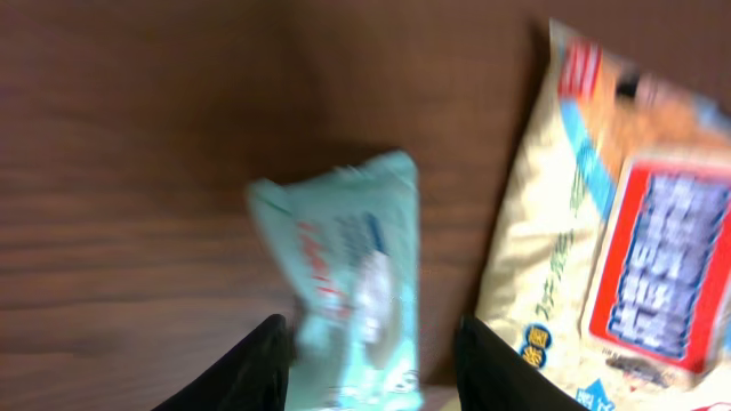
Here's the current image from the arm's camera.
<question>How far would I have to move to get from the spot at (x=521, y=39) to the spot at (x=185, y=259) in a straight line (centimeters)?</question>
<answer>21.3</answer>
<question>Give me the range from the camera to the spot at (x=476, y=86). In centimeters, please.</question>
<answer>20.4</answer>
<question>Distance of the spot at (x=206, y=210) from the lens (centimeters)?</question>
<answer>16.8</answer>
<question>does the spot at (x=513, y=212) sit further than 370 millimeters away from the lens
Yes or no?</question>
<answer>No.</answer>
